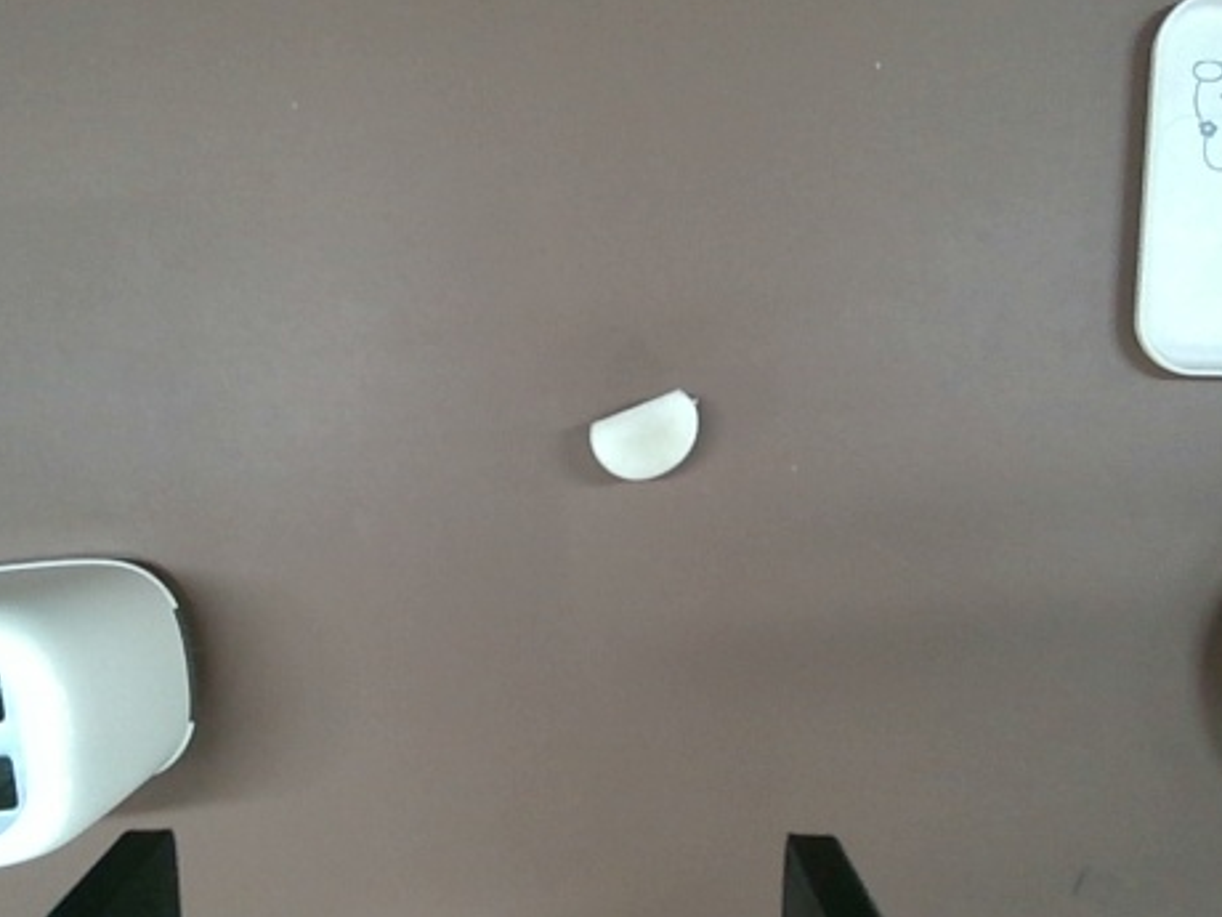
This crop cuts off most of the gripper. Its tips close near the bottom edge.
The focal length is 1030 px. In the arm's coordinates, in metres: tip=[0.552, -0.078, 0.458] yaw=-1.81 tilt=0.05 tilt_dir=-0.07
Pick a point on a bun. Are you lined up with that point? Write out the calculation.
Bun: at (644, 434)
Spot straight below the gripper: (537, 582)
Gap right in the picture ≈ 0.064 m
Gap up in the picture ≈ 0.087 m
Picture right, in the arm's axes = (cos(yaw), sin(yaw)) = (cos(-1.81), sin(-1.81)) = (-0.237, -0.972)
Picture up, in the arm's axes = (-sin(yaw), cos(yaw)) = (0.972, -0.237)
Move = gap right * picture right + gap up * picture up = 0.064 * (-0.237, -0.972) + 0.087 * (0.972, -0.237) = (0.069, -0.083) m
New position = tip + move = (0.552, -0.078) + (0.069, -0.083) = (0.621, -0.161) m
Distance to move = sqrt(0.069^2 + (-0.083)^2) = 0.108 m
Lined up (within 0.02 m)? 0.108 >= 0.02, so no
